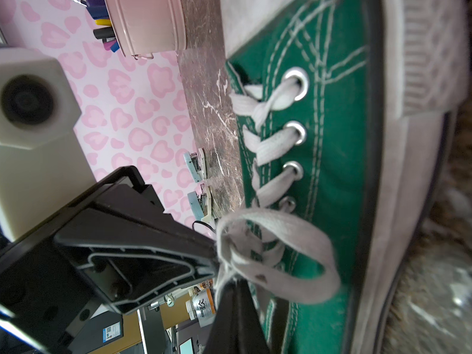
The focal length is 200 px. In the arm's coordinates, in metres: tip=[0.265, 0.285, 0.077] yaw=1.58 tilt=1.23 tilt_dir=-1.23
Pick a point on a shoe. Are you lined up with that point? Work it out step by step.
Shoe: pixel (350, 74)
Going straight down, the gripper lands at: (345, 241)
Offset right in the image ~ -0.012 m, after correcting for the viewing angle (in raw pixels, the point is right of the landing spot)
Offset up in the image ~ 0.083 m
Image right, in the arm's axes = (cos(yaw), sin(yaw)) = (cos(1.58), sin(1.58)) = (-0.009, 1.000)
Image up, in the arm's axes = (-sin(yaw), cos(yaw)) = (-1.000, -0.009)
Move = offset right * image right + offset up * image up = -0.012 * (-0.009, 1.000) + 0.083 * (-1.000, -0.009) = (-0.083, -0.013) m
Target = tip + move = (0.265, 0.285) + (-0.083, -0.013) = (0.182, 0.272) m
Distance to move = sqrt((-0.083)**2 + (-0.013)**2) = 0.084 m
Lined up (within 0.02 m)? 0.084 >= 0.02, so no
